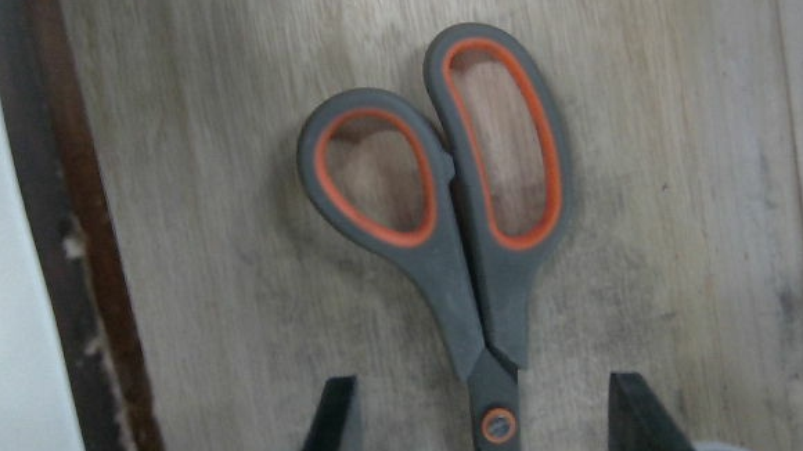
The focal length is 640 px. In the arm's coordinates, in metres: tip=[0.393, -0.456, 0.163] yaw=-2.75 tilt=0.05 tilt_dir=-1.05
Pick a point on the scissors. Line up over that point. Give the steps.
Scissors: at (474, 277)
Spot straight below the gripper: (476, 357)
Error right in the picture ≈ 0.000 m
Error up in the picture ≈ 0.025 m
Picture right, in the arm's axes = (cos(yaw), sin(yaw)) = (cos(-2.75), sin(-2.75)) = (-0.924, -0.382)
Picture up, in the arm's axes = (-sin(yaw), cos(yaw)) = (0.382, -0.924)
Move = error right × picture right + error up × picture up = 0.000 × (-0.924, -0.382) + 0.025 × (0.382, -0.924) = (0.010, -0.023) m
Target = tip + move = (0.393, -0.456) + (0.010, -0.023) = (0.403, -0.479) m
Length of the move = √(0.010² + (-0.023)²) = 0.025 m
Already lined up (within 0.02 m)? 0.025 ≥ 0.02, so no
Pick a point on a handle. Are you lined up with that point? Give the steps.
Handle: at (507, 260)
Spot straight below the gripper: (476, 357)
Error right in the picture ≈ 0.010 m
Error up in the picture ≈ 0.029 m
Picture right, in the arm's axes = (cos(yaw), sin(yaw)) = (cos(-2.75), sin(-2.75)) = (-0.924, -0.382)
Picture up, in the arm's axes = (-sin(yaw), cos(yaw)) = (0.382, -0.924)
Move = error right × picture right + error up × picture up = 0.010 × (-0.924, -0.382) + 0.029 × (0.382, -0.924) = (0.002, -0.031) m
Target = tip + move = (0.393, -0.456) + (0.002, -0.031) = (0.395, -0.487) m
Length of the move = √(0.002² + (-0.031)²) = 0.031 m
Lined up (within 0.02 m)? 0.031 ≥ 0.02, so no
